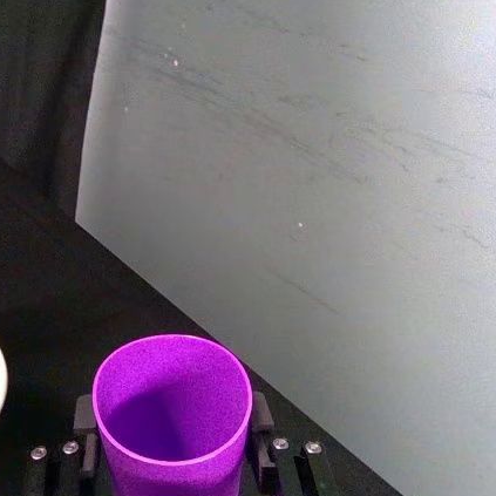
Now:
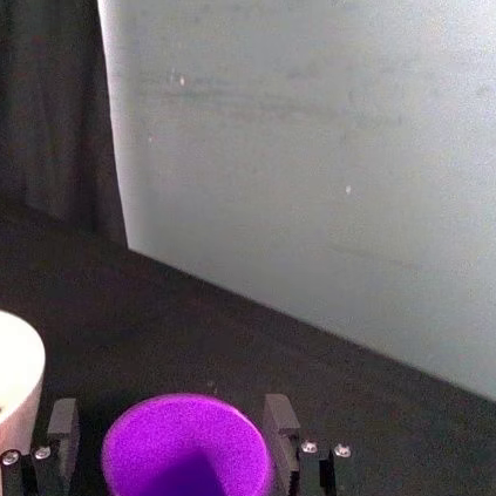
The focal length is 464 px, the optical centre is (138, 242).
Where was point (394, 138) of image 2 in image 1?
[355, 194]
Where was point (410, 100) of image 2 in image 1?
[381, 165]
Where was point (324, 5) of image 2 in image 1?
[335, 45]
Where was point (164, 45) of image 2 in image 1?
[169, 19]
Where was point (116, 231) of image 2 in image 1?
[68, 193]
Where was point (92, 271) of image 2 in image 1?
[45, 250]
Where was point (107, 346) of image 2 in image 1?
[49, 341]
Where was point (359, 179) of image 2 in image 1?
[312, 219]
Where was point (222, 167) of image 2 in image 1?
[189, 161]
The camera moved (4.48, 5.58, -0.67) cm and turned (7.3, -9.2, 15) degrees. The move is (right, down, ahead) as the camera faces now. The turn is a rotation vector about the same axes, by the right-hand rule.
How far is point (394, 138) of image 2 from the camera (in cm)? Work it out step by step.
In image 1: (355, 194)
Lens distortion: small
Corrected for the turn = (355, 194) rotated by (-7.3, 9.2, -15) degrees = (435, 182)
Parallax in y = 182 − 138 = 44 px
Pixels from centre = 182 − 242 = -60 px
Depth = (focal length × move down − pixels from centre × move ahead) ÷ parallax = (464 × 5.58 − (-60) × (-0.67)) ÷ 44 = (2589.12 − 40.2) ÷ 44 = 2548.92 ÷ 44 = 57.9 cm
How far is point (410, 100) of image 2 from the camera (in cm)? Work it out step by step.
In image 1: (381, 165)
Lens distortion: small
Corrected for the turn = (381, 165) rotated by (-7.3, 9.2, -15) degrees = (454, 145)
Parallax in y = 145 − 100 = 45 px
Pixels from centre = 145 − 242 = -97 px
Depth = (focal length × move down − pixels from centre × move ahead) ÷ parallax = (464 × 5.58 − (-97) × (-0.67)) ÷ 45 = (2589.12 − 64.99) ÷ 45 = 2524.13 ÷ 45 = 56.1 cm
